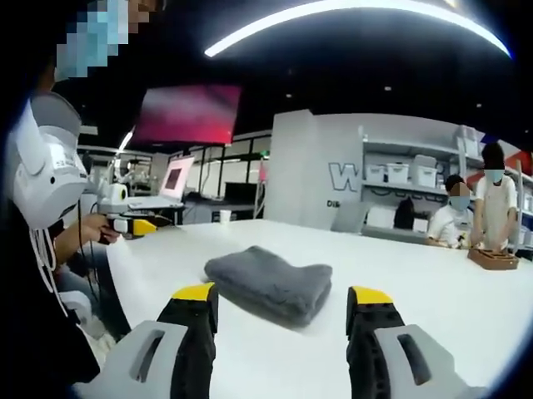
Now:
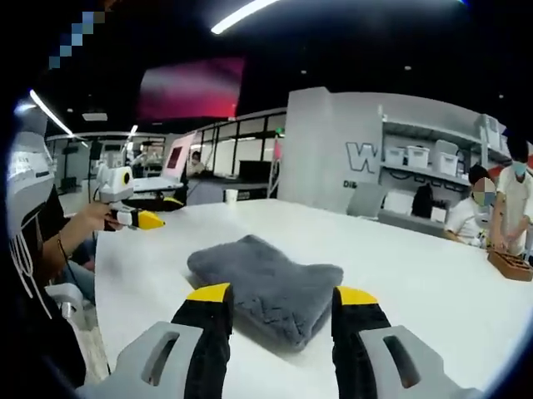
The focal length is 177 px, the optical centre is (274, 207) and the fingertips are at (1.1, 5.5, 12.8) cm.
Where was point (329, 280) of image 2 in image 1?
[323, 274]
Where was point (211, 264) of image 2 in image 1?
[227, 267]
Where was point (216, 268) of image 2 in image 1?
[233, 269]
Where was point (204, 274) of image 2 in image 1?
[222, 276]
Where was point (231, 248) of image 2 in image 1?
[240, 255]
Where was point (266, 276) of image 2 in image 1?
[274, 273]
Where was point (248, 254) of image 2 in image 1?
[256, 260]
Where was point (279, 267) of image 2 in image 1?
[282, 267]
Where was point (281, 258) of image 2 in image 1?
[282, 261]
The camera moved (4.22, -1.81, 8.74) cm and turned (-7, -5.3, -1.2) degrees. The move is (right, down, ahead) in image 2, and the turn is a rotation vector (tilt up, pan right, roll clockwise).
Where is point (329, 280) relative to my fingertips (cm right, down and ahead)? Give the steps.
Match in image 1: (323, 274)
Lens distortion: small
With the camera's turn undone = (323, 274) rotated by (7, 5.3, 1.2) degrees = (338, 253)
Parallax in y = 253 − 280 = -27 px
Pixels from centre = 253 − 207 = 46 px
Depth = (focal length × move down − pixels from centre × move ahead) / parallax = (177 × (-1.81) − 46 × 8.74) / (-27) = (-320.37 − 402.04) / (-27) = -722.41 / (-27) = 26.8 cm
Right of the camera ≈ 9.0 cm
Down from the camera ≈ 12.1 cm
Offset = (right, down, depth) − fingertips = (9.0, 12.1, 26.8) − (1.1, 5.5, 12.8) = (7.9, 6.6, 14.0) cm
Would closing now pinch that exact spot? no
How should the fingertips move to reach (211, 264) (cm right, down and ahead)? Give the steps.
Match in image 1: (227, 267)
Lens distortion: too large to triangulate
Depth ≈ 27.9 cm
Right of the camera ≈ -11.0 cm
Down from the camera ≈ 9.8 cm
Offset = (right, down, depth) − fingertips = (-11.0, 9.8, 27.9) − (1.1, 5.5, 12.8) = (-12.1, 4.3, 15.1) cm
Would closing now pinch that exact spot? no
